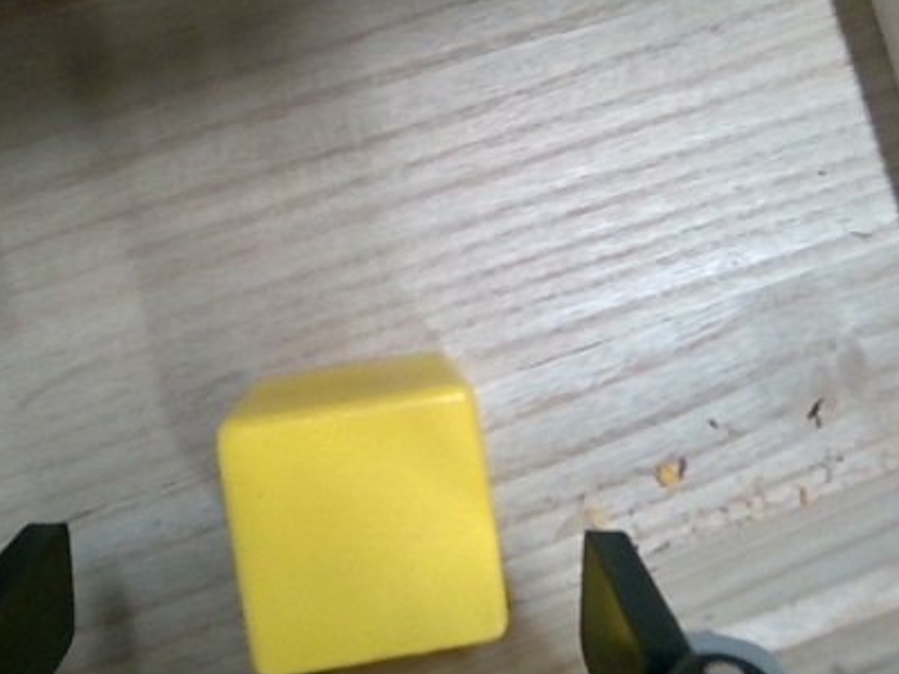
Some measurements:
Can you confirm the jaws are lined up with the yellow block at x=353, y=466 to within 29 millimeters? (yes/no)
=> yes
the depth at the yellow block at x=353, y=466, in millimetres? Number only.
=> 162
